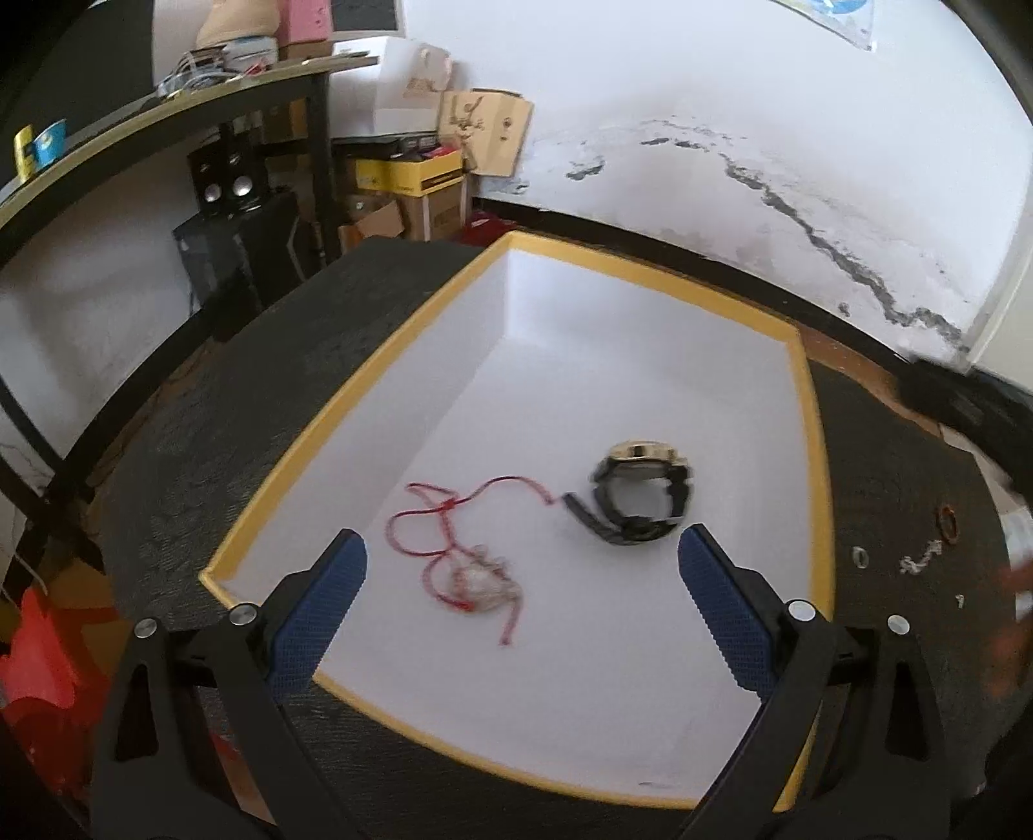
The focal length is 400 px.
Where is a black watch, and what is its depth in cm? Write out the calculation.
Position in the image: (636, 459)
Opposite edges: (596, 534), (678, 453)
Apparent size = √((678 − 596)² + (534 − 453)²) = 115 px
True size ≈ 7.3 cm
Depth = focal length × true size / apparent size = 400 × 7.3 / 115 = 25.4 cm
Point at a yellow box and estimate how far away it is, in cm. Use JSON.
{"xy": [414, 179], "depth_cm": 100.0}
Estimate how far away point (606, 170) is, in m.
1.263
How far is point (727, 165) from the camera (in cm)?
106.8
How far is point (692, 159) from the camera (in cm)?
111.0
